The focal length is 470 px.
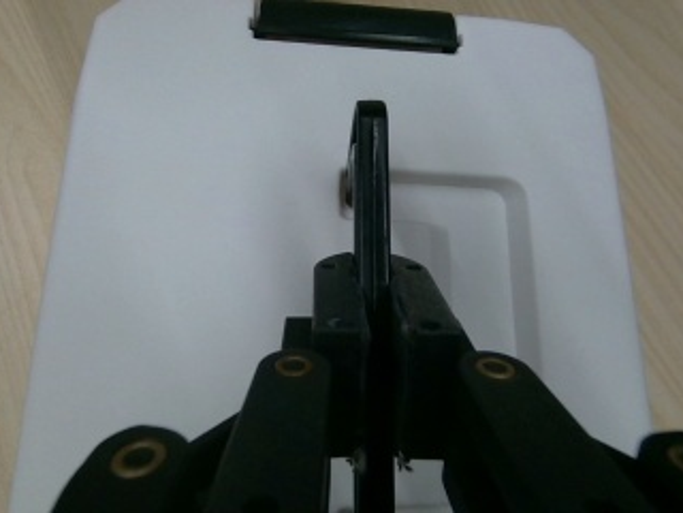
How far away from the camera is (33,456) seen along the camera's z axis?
9.2cm

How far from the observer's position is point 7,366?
0.17m

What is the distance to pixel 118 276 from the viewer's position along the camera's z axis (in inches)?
4.34

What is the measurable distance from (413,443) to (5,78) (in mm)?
224

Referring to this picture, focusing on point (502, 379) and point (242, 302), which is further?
point (242, 302)

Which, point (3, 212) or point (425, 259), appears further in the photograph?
point (3, 212)

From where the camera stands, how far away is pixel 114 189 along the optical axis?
0.388 feet

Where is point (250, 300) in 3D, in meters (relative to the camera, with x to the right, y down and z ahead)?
(-0.022, 0.011, 0.114)

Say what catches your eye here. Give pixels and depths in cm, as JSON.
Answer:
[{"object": "lid", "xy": [188, 214], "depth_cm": 11.9}]

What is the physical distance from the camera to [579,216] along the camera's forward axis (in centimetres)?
14.0

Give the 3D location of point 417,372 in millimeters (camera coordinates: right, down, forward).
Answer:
(12, 19, 75)

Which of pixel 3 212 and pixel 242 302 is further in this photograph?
pixel 3 212

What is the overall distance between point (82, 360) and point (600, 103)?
172 millimetres

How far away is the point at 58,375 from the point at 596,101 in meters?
0.18

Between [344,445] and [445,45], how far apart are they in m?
0.13

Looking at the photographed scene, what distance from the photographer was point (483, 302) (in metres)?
0.13

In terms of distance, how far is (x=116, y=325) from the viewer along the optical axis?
4.18 inches

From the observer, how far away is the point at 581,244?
137 millimetres
